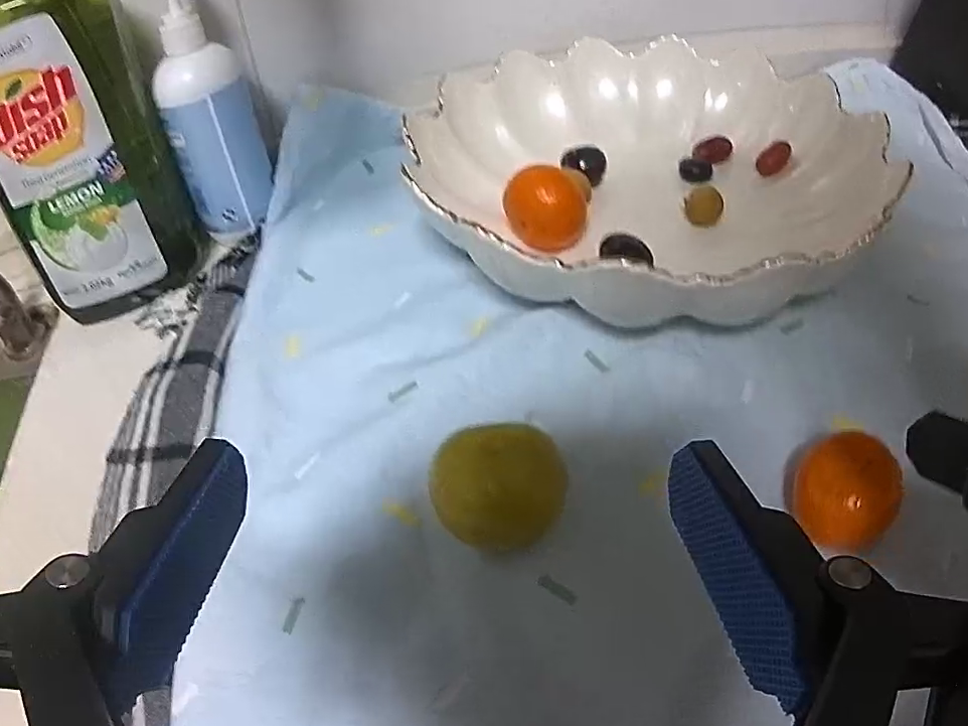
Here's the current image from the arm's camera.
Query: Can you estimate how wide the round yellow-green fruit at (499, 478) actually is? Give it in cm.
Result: 4.6 centimeters
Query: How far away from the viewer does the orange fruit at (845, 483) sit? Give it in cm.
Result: 17.5 centimeters
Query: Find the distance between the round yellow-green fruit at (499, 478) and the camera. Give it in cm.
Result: 19.2 centimeters
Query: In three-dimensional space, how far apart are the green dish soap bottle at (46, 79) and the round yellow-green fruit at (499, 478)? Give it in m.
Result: 0.296 meters
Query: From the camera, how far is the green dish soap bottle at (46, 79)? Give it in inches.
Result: 10.4 inches
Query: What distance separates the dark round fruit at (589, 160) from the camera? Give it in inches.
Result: 14.6 inches
